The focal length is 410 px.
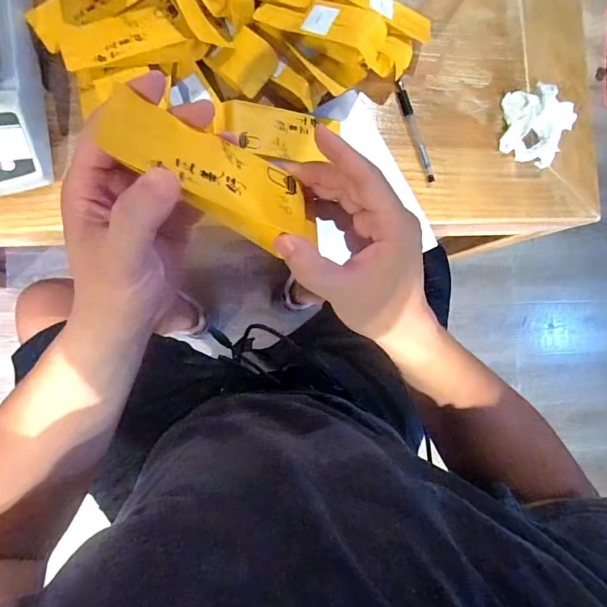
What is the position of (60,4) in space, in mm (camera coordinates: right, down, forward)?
(-247, -304, 409)

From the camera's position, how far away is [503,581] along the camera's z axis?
0.206 m

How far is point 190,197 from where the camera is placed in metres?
0.219

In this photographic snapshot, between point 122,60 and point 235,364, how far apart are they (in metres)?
0.350

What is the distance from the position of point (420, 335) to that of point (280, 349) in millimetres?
319

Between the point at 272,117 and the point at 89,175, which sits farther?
the point at 272,117

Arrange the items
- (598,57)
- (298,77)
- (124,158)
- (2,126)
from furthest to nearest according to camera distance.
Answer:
1. (598,57)
2. (298,77)
3. (2,126)
4. (124,158)

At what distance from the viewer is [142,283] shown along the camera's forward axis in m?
0.233

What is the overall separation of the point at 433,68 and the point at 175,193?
0.436m

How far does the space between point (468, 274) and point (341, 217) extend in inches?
44.10

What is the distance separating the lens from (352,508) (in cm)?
25.4

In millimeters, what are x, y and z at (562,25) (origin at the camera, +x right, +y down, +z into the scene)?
(341, -366, 514)

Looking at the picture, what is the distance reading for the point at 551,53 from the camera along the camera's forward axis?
0.529 m

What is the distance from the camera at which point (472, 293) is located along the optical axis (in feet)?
4.336

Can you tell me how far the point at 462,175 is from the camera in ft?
1.626

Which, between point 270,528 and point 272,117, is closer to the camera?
point 270,528

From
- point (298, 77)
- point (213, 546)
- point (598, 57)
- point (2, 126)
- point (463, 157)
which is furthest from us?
point (598, 57)

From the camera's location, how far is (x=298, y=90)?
1.441 feet

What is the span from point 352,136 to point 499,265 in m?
1.026

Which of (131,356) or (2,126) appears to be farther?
(2,126)

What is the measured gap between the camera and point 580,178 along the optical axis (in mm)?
511

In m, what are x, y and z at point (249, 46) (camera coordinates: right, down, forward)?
(-0.057, -0.273, 0.424)

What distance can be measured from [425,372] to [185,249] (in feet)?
2.938
